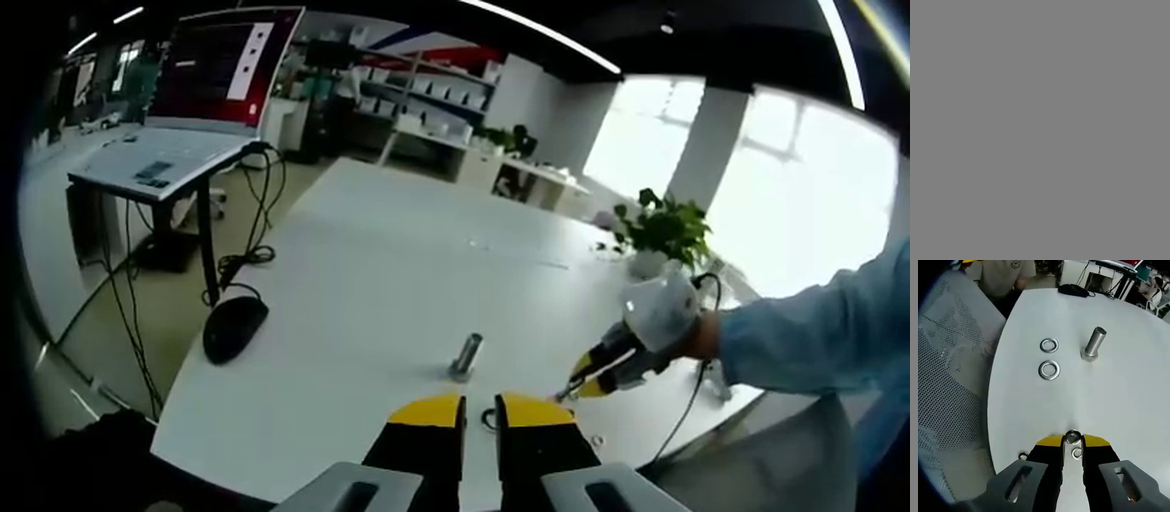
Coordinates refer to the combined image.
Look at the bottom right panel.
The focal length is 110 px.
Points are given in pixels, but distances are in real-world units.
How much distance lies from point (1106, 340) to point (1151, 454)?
28.1 cm

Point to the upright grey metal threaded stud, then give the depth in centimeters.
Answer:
(1093, 344), 15.4 centimeters

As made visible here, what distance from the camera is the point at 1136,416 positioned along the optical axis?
14.7 centimetres

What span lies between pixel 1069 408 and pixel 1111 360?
0.434ft

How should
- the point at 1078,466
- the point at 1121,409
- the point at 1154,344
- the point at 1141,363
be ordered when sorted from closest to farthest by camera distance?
the point at 1078,466 → the point at 1121,409 → the point at 1141,363 → the point at 1154,344

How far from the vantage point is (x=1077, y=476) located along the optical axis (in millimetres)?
126

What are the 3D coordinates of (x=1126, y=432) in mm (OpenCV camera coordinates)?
(137, 84, 140)

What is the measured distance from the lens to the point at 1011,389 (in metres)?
0.182

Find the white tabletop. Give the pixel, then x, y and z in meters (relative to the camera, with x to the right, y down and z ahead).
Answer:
[1129,391], at (0.159, 0.011, 0.165)

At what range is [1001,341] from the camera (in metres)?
0.222

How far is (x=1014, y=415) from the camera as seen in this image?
0.167 meters

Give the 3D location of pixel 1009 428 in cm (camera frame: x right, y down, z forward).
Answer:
(-5.7, 6.5, 16.1)

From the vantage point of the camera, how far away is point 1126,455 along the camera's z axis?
0.126 metres

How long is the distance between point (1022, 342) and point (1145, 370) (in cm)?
28.6

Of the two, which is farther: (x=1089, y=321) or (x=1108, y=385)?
(x=1089, y=321)

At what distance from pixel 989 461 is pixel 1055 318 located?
1.151 feet

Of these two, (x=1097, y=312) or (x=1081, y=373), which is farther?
(x=1097, y=312)

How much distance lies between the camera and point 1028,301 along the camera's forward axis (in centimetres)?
28.0

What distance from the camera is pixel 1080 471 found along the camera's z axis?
0.129 meters

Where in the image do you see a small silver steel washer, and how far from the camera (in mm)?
(1072, 437), 114 mm
